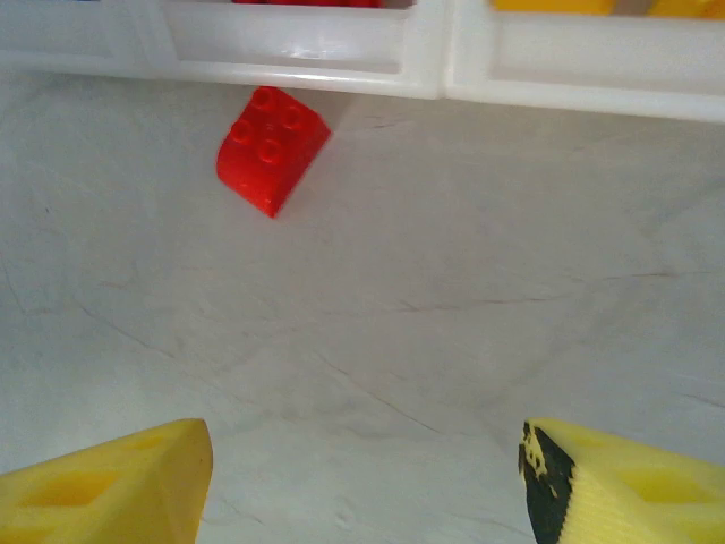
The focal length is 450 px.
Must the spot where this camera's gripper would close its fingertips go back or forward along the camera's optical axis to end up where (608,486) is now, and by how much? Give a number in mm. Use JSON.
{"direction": "back", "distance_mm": 30}

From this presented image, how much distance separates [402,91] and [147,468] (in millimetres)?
142

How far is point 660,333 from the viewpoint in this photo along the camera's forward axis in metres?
0.165

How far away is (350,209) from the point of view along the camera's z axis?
194 millimetres

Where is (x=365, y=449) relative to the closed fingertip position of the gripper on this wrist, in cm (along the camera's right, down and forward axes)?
(0.2, 3.8, 9.3)

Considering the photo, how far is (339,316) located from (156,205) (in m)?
0.106

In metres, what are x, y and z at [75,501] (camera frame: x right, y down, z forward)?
(-0.046, 0.037, 0.072)

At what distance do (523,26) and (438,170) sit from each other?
6.2cm

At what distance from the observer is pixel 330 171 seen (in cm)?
19.7

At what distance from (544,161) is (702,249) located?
66 millimetres

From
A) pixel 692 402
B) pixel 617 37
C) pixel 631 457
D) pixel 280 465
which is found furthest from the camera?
pixel 280 465

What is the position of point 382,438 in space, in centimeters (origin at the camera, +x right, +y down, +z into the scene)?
(1.0, 6.8, 18.4)

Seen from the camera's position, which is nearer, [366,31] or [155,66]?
[366,31]

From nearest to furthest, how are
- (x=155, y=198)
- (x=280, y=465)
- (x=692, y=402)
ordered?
(x=692, y=402), (x=280, y=465), (x=155, y=198)

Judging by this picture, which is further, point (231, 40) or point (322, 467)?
point (322, 467)

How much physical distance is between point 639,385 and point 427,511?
0.312ft

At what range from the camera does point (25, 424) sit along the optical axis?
223 mm

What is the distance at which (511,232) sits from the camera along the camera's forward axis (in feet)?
0.586

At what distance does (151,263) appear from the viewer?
21.4 centimetres

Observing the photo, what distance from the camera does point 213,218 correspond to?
0.682 feet

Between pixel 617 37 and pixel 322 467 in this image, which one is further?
pixel 322 467

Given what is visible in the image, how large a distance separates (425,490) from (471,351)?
59 mm

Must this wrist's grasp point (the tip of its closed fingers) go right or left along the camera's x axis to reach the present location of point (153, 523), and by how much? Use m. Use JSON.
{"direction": "left", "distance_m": 0.034}

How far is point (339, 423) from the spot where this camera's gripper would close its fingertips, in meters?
0.100

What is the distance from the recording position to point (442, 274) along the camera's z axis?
0.184 meters

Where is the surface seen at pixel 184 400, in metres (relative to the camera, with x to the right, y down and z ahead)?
(-0.080, 0.059, 0.205)

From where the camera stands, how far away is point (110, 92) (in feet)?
0.741
